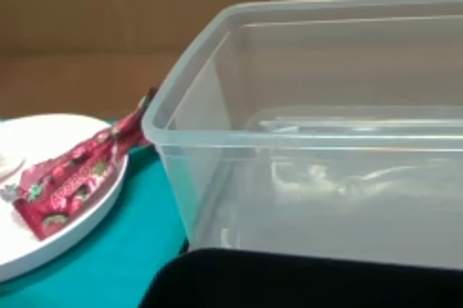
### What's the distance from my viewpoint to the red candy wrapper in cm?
40.1 centimetres

